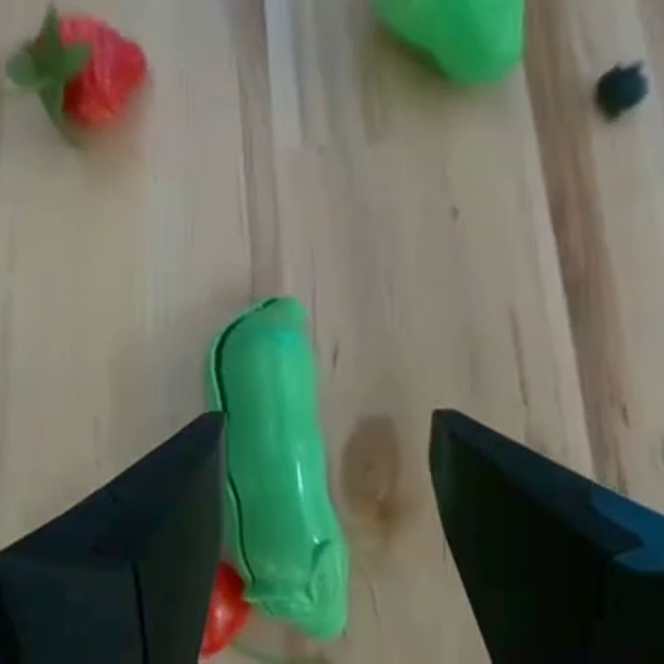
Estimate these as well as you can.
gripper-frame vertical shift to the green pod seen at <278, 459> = down 0.027 m
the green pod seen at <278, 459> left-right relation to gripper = left
